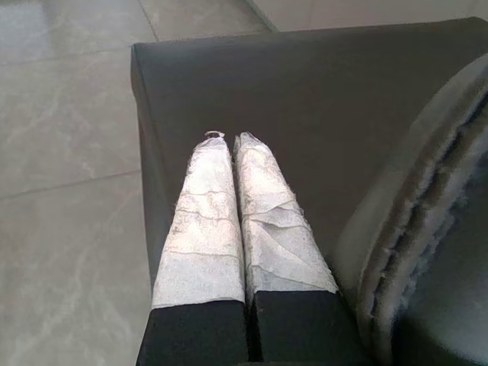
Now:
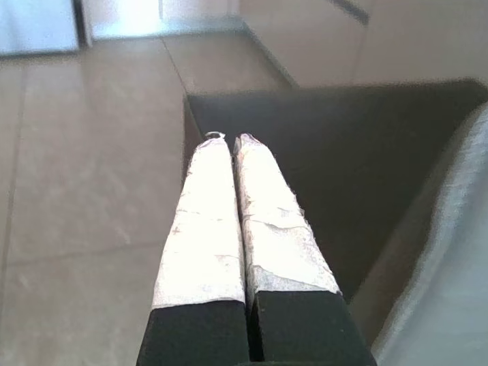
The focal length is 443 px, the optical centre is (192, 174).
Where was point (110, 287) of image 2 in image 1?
[74, 219]
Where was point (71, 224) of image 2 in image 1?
[34, 161]
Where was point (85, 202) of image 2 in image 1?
[48, 139]
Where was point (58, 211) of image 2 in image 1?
[21, 149]
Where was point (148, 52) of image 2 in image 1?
out of view
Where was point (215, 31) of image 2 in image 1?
out of view
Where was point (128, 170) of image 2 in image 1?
[92, 106]
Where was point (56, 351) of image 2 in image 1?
[21, 280]
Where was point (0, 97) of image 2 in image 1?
out of view
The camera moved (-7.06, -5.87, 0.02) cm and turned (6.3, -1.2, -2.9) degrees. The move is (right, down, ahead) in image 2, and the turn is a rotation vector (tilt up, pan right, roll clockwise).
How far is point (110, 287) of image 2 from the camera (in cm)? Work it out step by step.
In image 1: (74, 219)
Lens distortion: small
With the camera's turn undone = (74, 219) rotated by (-6.3, 1.2, 2.9) degrees = (79, 263)
Disparity in x = 79 - 110 = -31 px
Pixels from centre = 79 - 192 = -113 px
Depth = (focal length * move right - pixels from centre * move ahead) / disparity = (443 * (-7.06) - (-113) * 0.02) / (-31) = (-3127.58 - (-2.26)) / (-31) = -3125.32 / (-31) = 100.8 cm
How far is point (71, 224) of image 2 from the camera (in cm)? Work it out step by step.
In image 1: (34, 161)
Lens distortion: small
With the camera's turn undone = (34, 161) rotated by (-6.3, 1.2, 2.9) degrees = (44, 202)
Disparity in x = 44 - 71 = -27 px
Pixels from centre = 44 - 192 = -148 px
Depth = (focal length * move right - pixels from centre * move ahead) / disparity = (443 * (-7.06) - (-148) * 0.02) / (-27) = (-3127.58 - (-2.96)) / (-27) = -3124.62 / (-27) = 115.7 cm
